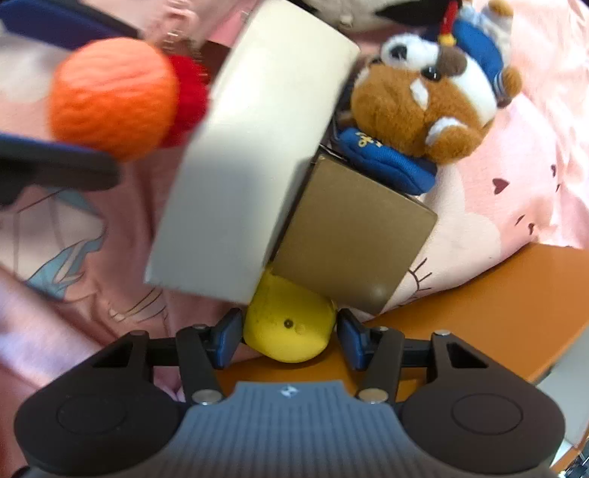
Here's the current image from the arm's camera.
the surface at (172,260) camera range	4.0 inches
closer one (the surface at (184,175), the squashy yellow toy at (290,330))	the surface at (184,175)
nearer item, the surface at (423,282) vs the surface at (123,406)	the surface at (123,406)
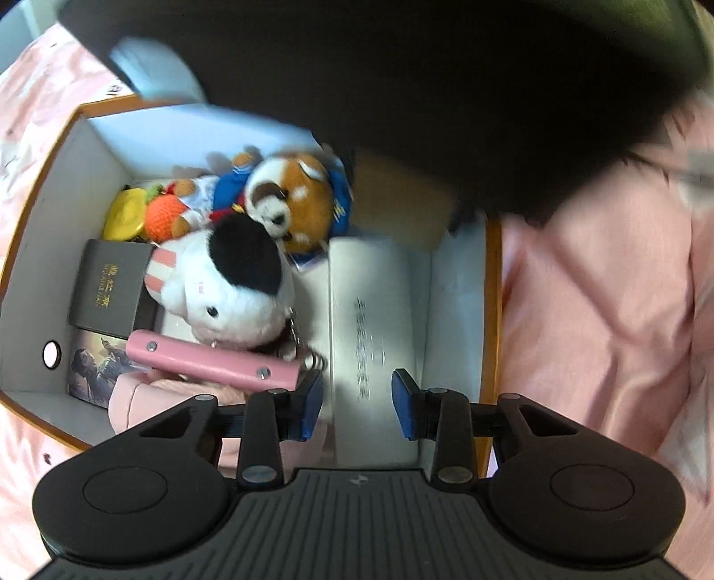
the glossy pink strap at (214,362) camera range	7.2 inches
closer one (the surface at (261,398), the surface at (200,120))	the surface at (261,398)
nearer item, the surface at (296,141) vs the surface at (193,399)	the surface at (193,399)
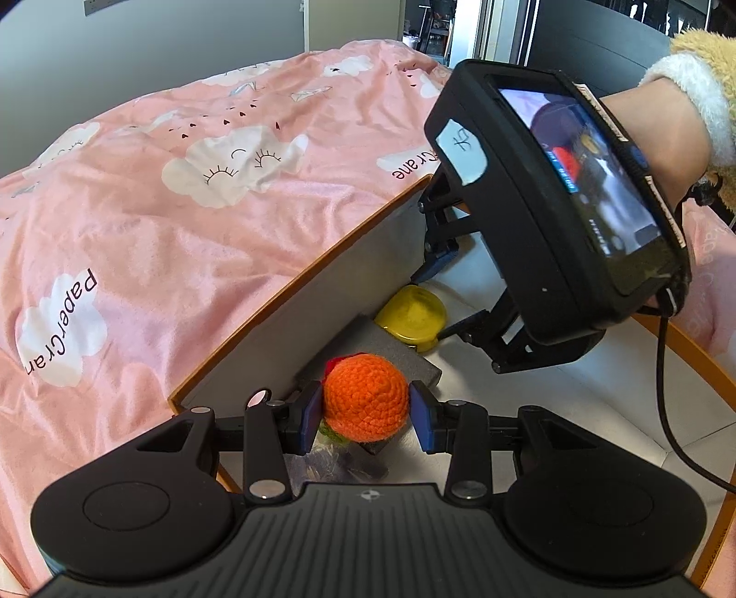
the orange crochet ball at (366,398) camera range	5.3 inches
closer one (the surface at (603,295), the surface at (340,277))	the surface at (603,295)
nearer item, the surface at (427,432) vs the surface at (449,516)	the surface at (449,516)
